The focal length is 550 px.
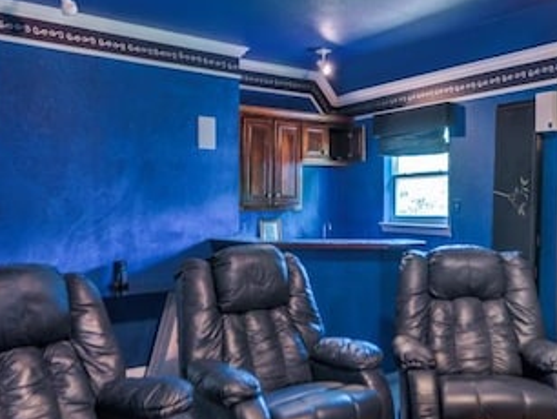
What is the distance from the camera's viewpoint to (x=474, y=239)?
4.58 metres

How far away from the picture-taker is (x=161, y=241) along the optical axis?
4764mm

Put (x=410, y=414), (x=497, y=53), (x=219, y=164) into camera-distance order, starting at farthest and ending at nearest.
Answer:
(x=219, y=164)
(x=497, y=53)
(x=410, y=414)

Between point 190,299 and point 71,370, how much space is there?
0.67 meters

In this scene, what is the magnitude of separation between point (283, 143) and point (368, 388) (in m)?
3.35

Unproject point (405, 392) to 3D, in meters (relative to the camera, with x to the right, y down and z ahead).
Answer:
(0.67, 0.95, 2.85)

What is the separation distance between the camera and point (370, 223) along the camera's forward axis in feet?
19.1

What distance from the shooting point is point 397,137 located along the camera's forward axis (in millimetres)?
5291

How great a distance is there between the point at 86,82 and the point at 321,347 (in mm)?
2823

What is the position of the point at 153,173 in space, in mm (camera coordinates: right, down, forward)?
(-1020, -307, 4721)

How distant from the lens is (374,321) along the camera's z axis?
429 centimetres

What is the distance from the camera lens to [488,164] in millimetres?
4439

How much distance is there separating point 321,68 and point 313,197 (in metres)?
1.43

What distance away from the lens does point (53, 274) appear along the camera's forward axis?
2660 mm

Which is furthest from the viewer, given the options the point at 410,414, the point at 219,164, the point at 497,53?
the point at 219,164

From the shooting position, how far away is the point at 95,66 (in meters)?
4.46

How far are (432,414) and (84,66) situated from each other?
3.56m

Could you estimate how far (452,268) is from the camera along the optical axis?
3370mm

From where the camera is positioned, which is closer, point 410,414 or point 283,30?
point 410,414

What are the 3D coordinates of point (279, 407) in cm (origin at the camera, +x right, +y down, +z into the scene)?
(2, 88, 251)

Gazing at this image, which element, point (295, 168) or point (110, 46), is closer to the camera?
point (110, 46)

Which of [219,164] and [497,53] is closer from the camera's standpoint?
[497,53]

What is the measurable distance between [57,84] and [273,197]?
2253 millimetres
